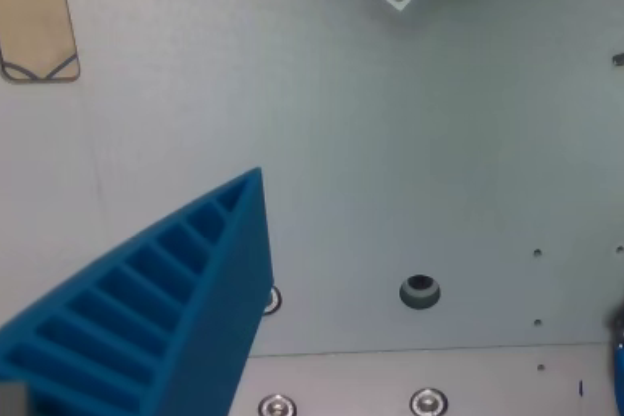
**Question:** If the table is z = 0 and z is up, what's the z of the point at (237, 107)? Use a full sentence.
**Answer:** The point at (237, 107) is 0.0 cm above the table.

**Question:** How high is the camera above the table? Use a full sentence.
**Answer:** The lens's height over the table is 36.8 cm.

